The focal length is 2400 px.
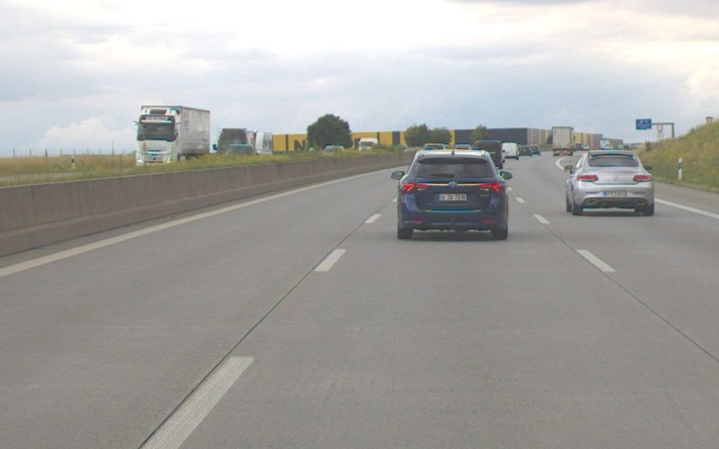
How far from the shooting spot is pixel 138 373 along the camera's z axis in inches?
616

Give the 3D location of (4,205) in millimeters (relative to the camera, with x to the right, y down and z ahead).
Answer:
(-4652, -241, 31671)

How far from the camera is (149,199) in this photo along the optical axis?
4557 cm

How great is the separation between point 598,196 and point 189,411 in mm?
37782

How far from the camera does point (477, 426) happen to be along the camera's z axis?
12.8m

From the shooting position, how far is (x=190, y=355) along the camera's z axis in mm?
16991

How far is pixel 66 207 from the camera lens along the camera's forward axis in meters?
36.4

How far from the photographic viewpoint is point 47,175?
36717mm

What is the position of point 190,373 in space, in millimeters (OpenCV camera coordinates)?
(-1099, 968, 15725)

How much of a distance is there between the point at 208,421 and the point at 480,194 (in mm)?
23267

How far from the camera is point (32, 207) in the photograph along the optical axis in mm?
33663

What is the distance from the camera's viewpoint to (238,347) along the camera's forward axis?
1781 centimetres

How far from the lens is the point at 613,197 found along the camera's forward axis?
49975mm

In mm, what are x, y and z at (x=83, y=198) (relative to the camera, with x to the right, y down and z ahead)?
(-4353, -401, 38047)
